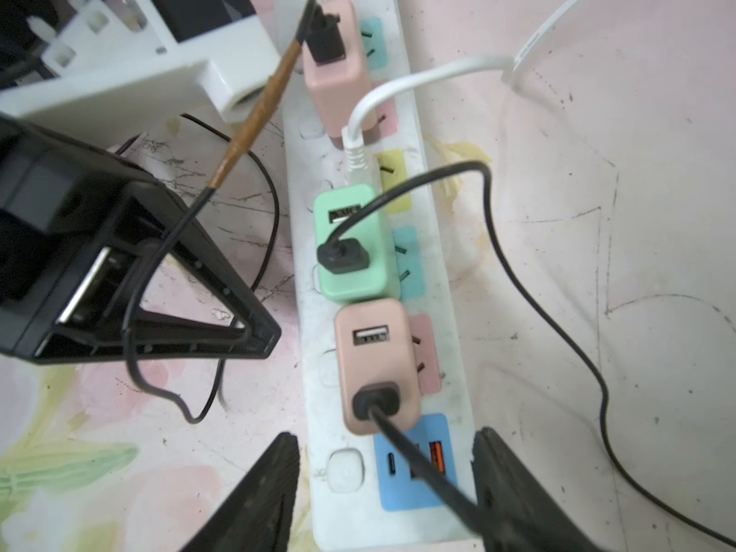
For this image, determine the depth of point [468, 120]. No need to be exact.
I'd estimate 0.19 meters.
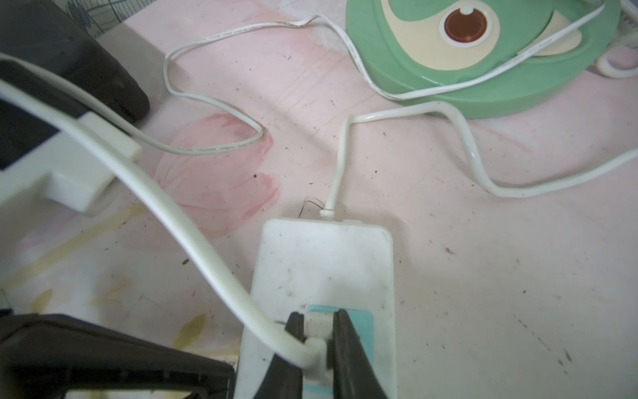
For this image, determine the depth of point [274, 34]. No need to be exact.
I'd estimate 0.25 meters.
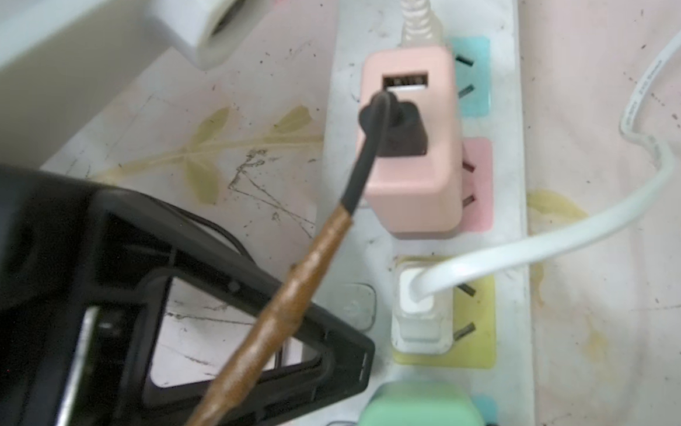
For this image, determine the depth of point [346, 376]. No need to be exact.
I'd estimate 0.12 meters.
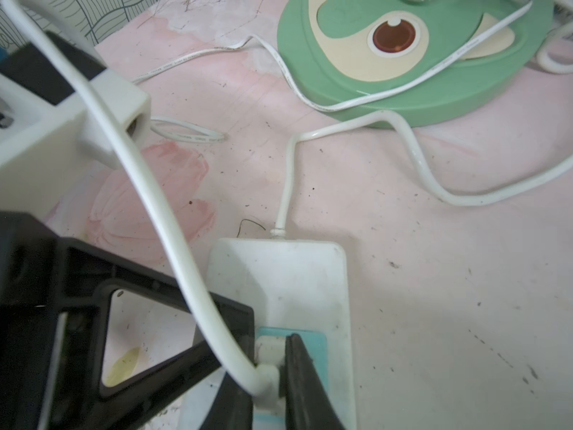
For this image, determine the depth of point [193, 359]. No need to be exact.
I'd estimate 0.10 meters.
